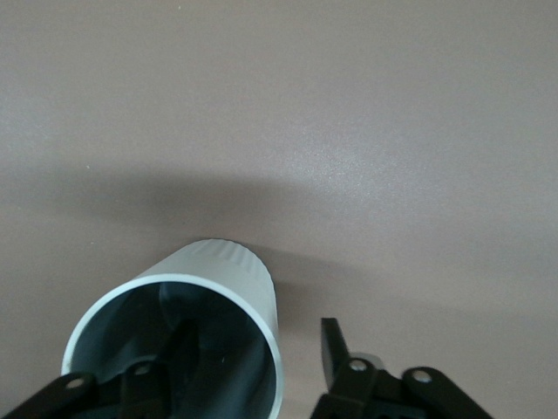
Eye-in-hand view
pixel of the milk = Not found.
est. distance the surface at (357, 392) to the surface at (356, 296) (centimeters) = 12
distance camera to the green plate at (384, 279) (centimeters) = No green plate in view.
pixel of the cup = (235, 271)
